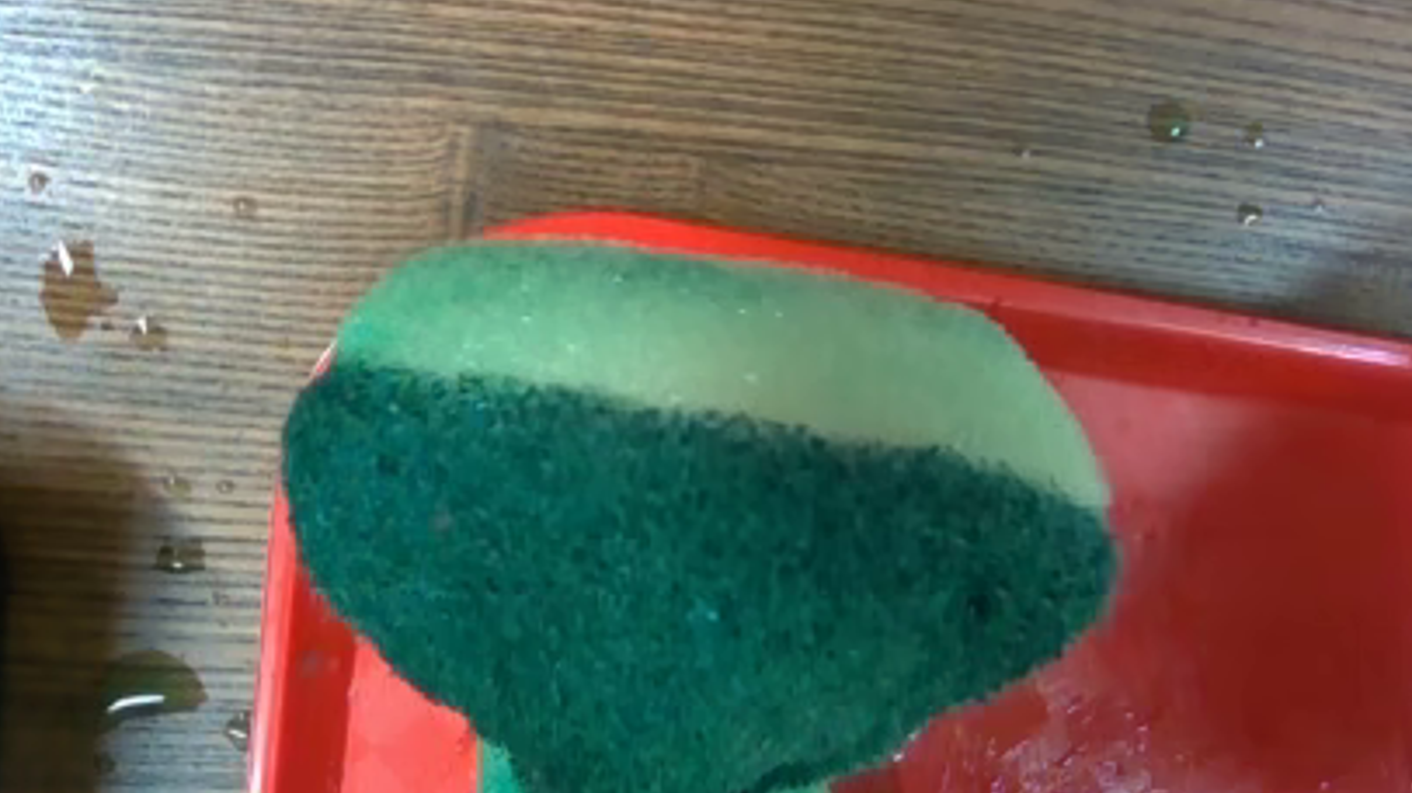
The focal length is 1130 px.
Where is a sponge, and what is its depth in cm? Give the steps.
Pixel: (700, 492)
Edges: (340, 347), (967, 701)
Size in the image = √((967 − 340)² + (701 − 347)²) = 720 px
Physical size ≈ 4.7 cm
Distance from the camera = focal length × physical size ÷ size in the image = 1130 × 4.7 ÷ 720 = 7.4 cm
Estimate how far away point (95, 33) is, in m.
0.163
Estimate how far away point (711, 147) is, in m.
0.179
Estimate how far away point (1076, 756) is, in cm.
21.4
